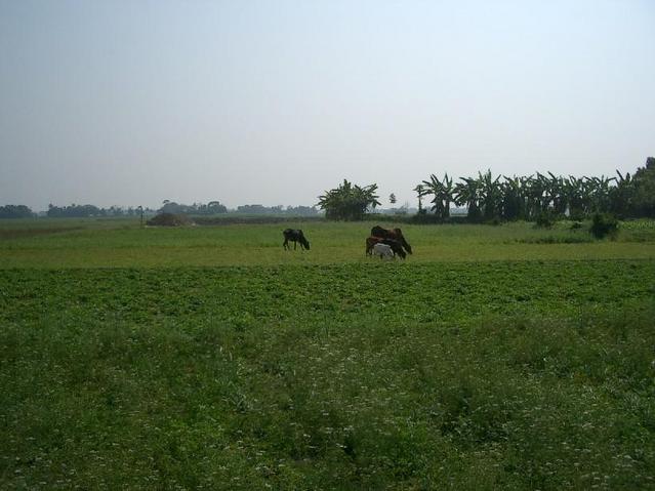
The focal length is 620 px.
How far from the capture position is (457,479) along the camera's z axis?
709cm

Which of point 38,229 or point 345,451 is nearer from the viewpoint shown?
point 345,451

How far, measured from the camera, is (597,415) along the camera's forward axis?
8539mm

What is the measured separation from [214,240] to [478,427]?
110 feet

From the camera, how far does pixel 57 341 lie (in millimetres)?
12109

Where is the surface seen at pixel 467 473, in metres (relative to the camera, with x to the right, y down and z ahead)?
(1.63, 2.63, 7.21)

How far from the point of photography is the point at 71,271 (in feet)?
73.2

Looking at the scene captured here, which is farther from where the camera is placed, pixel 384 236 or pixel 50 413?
pixel 384 236

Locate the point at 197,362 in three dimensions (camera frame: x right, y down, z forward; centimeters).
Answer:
(-241, 216, 1154)

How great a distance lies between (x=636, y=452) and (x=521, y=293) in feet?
34.7

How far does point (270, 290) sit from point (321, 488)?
38.1 ft

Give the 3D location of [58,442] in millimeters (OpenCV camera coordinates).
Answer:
(-3482, 2552, 8078)

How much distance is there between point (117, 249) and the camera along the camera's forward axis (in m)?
33.2

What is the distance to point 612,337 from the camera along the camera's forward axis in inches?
514

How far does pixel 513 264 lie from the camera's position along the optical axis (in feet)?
79.2

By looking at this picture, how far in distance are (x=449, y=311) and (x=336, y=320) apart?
118 inches

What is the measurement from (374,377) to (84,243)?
32.3 m

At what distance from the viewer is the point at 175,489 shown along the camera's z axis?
6965 millimetres

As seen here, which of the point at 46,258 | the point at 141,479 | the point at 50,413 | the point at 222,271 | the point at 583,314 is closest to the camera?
the point at 141,479

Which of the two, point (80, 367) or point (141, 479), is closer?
point (141, 479)

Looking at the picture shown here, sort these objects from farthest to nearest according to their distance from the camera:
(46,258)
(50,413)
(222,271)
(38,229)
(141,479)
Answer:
(38,229)
(46,258)
(222,271)
(50,413)
(141,479)

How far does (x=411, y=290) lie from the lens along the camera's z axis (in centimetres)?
1855

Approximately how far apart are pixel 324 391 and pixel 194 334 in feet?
14.5
